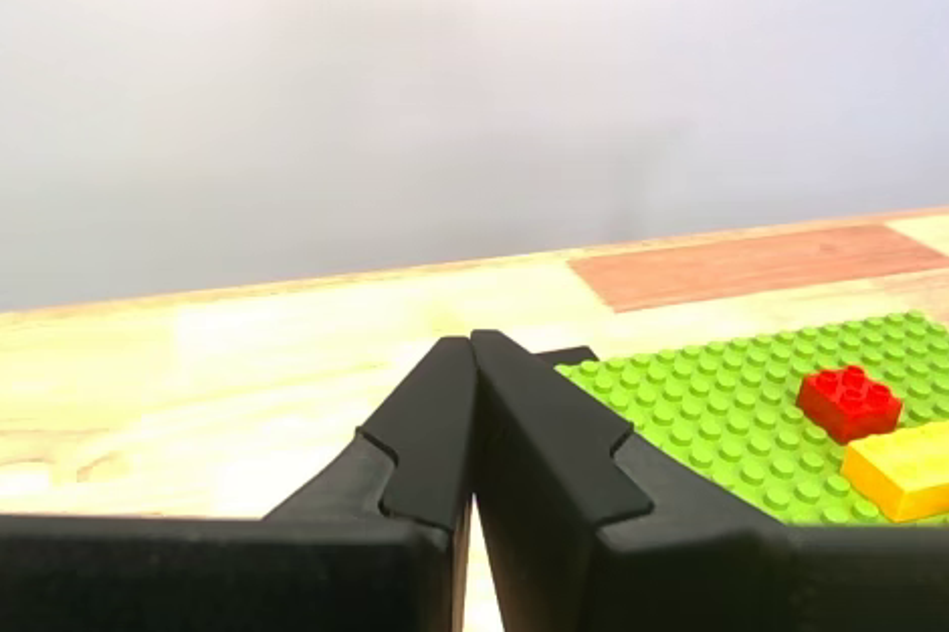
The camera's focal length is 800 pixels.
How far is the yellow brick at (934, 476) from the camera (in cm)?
35.3
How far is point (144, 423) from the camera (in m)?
0.391
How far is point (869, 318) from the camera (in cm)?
48.6
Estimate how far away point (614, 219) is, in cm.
121.5
